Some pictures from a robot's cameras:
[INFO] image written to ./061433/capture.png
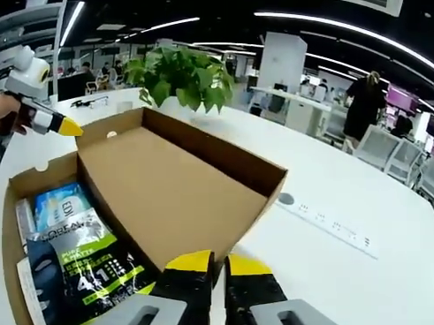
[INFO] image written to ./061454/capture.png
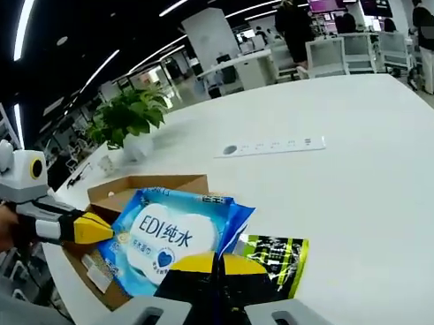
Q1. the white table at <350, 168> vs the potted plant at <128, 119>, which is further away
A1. the potted plant

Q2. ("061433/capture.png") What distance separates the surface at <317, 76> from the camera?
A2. 5.32 m

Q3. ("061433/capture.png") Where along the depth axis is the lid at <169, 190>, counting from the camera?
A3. 0.20 m

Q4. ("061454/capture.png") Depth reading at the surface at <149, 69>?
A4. 5.44 m

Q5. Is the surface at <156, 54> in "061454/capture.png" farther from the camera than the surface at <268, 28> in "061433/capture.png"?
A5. yes

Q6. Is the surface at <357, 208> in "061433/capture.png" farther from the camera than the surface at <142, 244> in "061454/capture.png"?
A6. yes

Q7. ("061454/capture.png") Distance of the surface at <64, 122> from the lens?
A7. 4.61 m

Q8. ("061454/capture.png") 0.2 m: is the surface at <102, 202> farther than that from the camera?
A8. yes

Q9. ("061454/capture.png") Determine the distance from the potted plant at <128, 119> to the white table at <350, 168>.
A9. 0.72 m

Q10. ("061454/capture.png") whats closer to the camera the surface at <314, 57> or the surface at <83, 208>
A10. the surface at <83, 208>

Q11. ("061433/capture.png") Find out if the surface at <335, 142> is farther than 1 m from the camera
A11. yes

